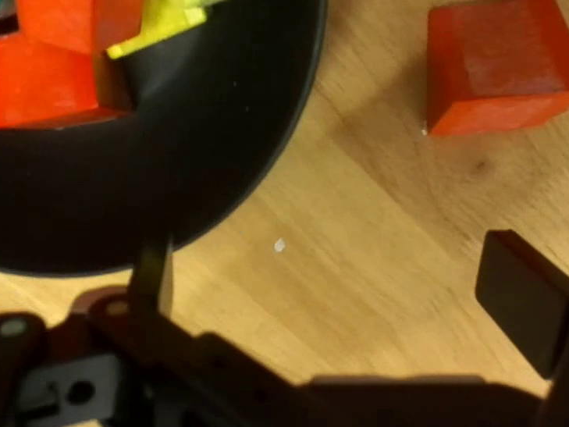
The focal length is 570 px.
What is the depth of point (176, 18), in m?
0.181
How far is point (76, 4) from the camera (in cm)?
15.3
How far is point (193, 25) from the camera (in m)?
0.187
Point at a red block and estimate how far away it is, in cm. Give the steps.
Pixel: (510, 77)
Opposite edges: (499, 1), (514, 128)
Apparent size = √((514 − 499)² + (128 − 1)²) = 128 px
Real size ≈ 4.2 cm
Distance from the camera = focal length × real size ÷ apparent size = 570 × 4.2 ÷ 128 = 18.7 cm
